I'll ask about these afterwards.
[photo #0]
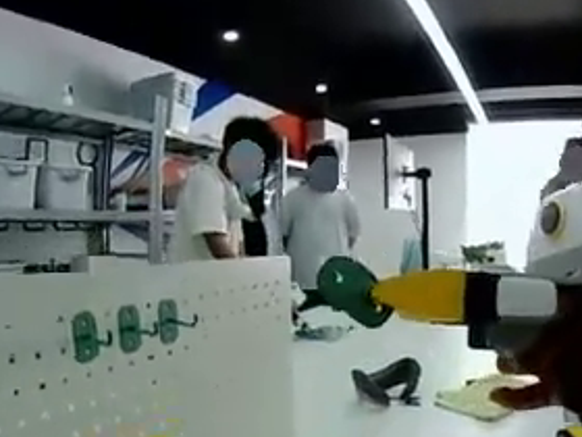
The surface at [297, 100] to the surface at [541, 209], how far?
16.9ft

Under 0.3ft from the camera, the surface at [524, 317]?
no

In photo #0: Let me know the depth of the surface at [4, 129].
7.6ft

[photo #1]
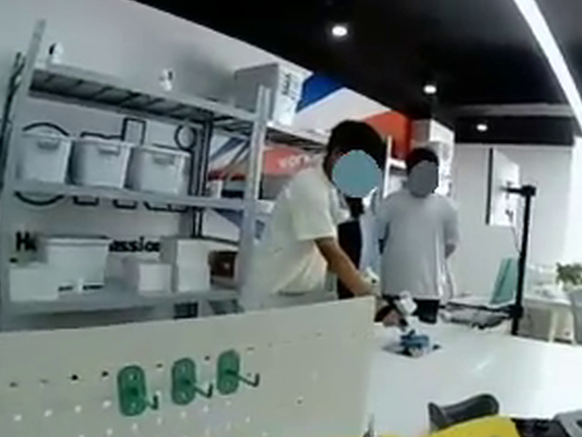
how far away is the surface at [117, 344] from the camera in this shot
1.0ft

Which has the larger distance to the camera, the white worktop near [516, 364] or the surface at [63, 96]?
the surface at [63, 96]

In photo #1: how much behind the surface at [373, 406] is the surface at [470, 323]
3.2ft

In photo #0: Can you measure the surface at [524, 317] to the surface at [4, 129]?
9.7ft

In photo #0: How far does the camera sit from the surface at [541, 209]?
0.9ft

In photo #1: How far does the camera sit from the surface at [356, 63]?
13.8ft

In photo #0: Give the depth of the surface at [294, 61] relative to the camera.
14.7ft

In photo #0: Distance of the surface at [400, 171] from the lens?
7.3ft

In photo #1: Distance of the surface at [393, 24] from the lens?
11.5ft

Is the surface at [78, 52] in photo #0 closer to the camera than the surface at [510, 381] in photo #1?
no

